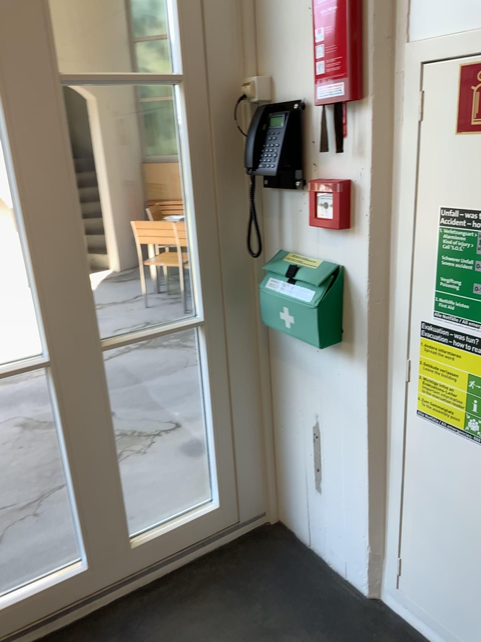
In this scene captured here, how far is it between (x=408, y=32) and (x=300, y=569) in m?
1.79

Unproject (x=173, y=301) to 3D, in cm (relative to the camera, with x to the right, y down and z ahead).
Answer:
(-35, -7, 278)

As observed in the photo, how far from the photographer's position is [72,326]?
163 centimetres

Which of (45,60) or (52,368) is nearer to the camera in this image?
(45,60)

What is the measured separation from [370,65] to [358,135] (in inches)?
6.6

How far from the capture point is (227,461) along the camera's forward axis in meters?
2.10

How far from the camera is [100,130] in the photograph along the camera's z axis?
305 cm

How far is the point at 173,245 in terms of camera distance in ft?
7.19

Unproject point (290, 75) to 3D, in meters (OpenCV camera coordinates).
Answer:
(0.15, -0.71, 1.61)

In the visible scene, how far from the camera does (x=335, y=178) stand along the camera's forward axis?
1.52m

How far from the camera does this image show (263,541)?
2.15 metres

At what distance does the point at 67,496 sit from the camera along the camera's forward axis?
2469 mm

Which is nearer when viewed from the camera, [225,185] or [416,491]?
[416,491]

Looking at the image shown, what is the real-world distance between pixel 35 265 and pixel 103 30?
1759mm

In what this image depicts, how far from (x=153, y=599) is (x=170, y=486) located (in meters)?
0.61

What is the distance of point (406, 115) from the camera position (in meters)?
1.33

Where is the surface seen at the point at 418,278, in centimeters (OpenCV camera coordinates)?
(47, -9, 141)

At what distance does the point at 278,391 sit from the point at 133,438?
115 centimetres

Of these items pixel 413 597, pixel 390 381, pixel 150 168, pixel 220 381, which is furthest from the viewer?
pixel 150 168

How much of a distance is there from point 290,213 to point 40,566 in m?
1.63

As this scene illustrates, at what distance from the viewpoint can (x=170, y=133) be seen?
7.87 feet

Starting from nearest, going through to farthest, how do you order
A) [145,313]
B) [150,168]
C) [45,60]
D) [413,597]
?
[45,60], [413,597], [150,168], [145,313]
